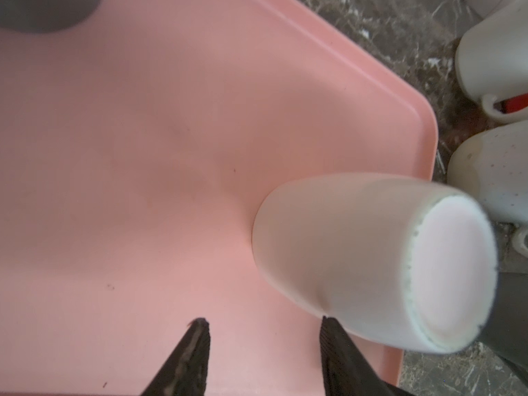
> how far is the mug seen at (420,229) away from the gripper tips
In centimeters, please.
7
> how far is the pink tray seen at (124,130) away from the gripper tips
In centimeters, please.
13
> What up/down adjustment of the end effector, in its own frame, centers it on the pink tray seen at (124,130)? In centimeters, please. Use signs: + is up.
6
